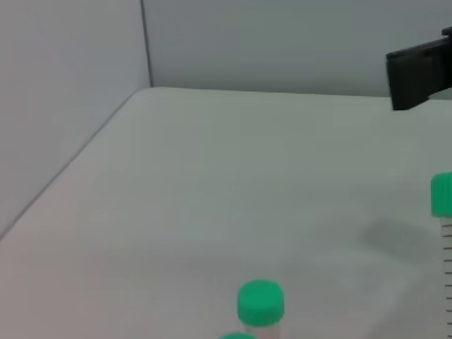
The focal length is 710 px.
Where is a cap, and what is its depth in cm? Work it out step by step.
Pixel: (261, 307)
Edge pixels: (260, 279), (260, 326)
Apparent size = 326 - 279 = 47 px
Real size ~ 2.1 cm
Distance from the camera = focal length * real size / apparent size = 710 * 2.1 / 47 = 31.7 cm
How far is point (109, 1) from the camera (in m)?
0.716
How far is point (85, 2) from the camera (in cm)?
66.3
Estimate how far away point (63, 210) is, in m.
0.590
